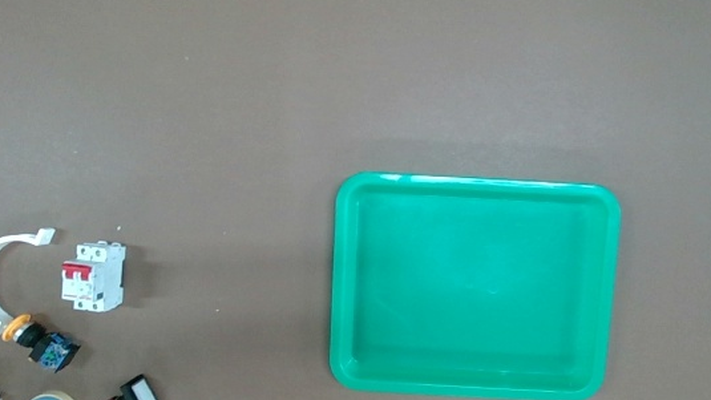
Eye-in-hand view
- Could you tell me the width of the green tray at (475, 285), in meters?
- 0.336 m
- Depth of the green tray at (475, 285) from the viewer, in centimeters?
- 63.7 cm
